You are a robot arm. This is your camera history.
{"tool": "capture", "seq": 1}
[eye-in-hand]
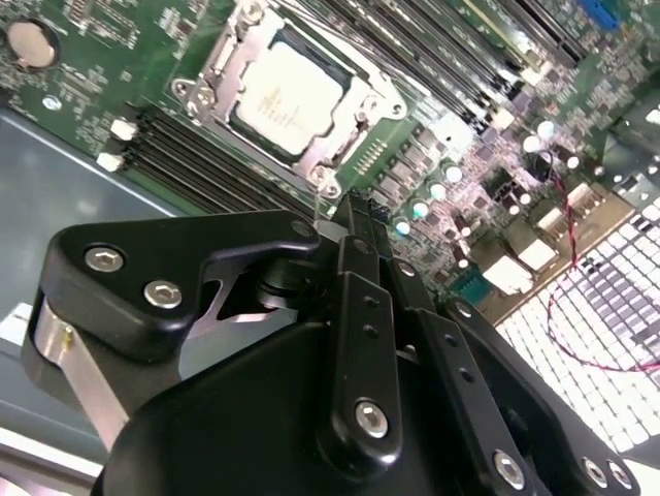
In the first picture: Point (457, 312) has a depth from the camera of 114 millimetres.
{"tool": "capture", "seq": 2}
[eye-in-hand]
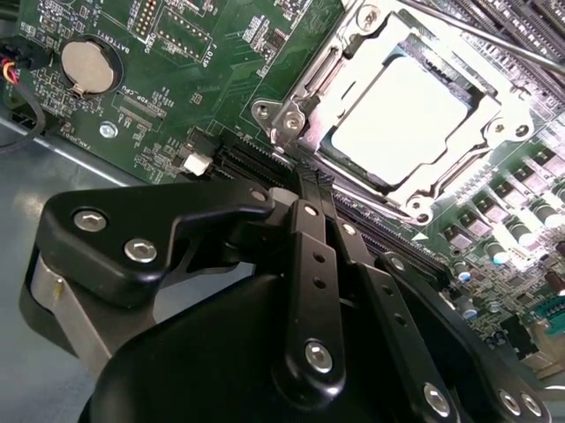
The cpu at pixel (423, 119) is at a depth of 138 millimetres.
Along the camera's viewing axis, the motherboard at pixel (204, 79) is 141 millimetres out.
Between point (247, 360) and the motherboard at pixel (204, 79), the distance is 114 millimetres.
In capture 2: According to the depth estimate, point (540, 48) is 127 millimetres from the camera.
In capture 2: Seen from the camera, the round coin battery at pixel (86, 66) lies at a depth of 135 millimetres.
